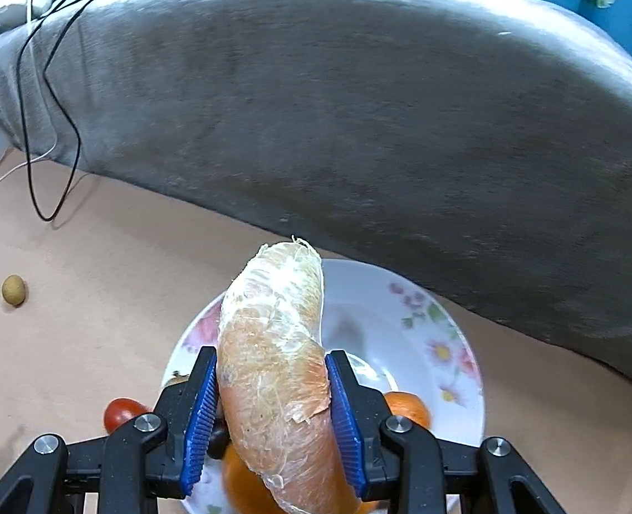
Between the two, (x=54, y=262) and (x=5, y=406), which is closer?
(x=5, y=406)

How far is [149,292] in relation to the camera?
23.2 centimetres

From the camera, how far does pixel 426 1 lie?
102mm

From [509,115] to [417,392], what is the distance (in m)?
0.149

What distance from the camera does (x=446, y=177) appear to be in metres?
0.157

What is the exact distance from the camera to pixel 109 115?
0.227 metres

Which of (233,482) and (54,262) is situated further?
(54,262)

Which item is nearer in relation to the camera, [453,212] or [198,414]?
[198,414]

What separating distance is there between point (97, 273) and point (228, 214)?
0.121 m

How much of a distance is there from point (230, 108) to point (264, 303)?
12.7cm

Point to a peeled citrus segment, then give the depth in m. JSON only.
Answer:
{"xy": [278, 388], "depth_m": 0.096}

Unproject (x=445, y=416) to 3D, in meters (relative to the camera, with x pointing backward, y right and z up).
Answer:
(-0.163, 0.073, -0.085)

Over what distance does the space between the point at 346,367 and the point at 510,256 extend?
128mm

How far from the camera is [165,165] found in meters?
0.253

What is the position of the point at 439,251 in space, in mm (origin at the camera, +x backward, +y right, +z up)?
(-200, 75, 4)

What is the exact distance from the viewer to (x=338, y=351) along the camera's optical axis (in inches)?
4.42

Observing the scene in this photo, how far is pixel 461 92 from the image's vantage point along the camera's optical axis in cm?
12.1

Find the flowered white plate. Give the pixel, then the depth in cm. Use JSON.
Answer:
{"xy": [439, 321], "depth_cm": 18.7}

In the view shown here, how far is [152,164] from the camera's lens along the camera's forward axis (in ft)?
0.851
